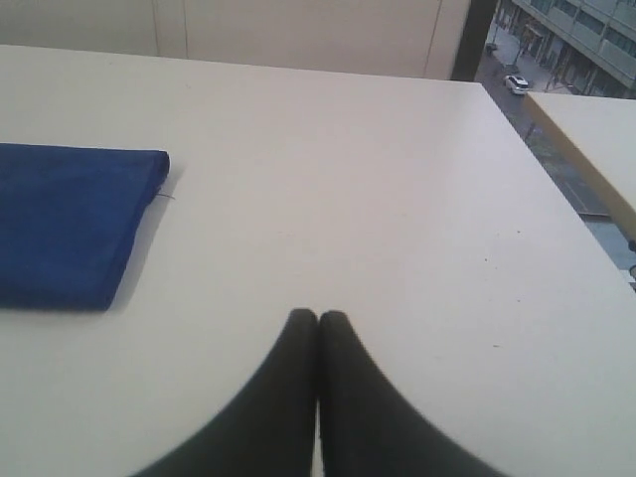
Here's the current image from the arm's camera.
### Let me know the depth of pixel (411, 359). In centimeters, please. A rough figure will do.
~31 cm

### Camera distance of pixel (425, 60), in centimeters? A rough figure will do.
~112 cm

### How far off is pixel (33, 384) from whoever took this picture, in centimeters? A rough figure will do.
~27 cm

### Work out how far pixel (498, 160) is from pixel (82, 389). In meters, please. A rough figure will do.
~0.45 m

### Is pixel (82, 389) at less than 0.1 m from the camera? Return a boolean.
false

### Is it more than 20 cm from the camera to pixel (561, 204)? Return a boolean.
true

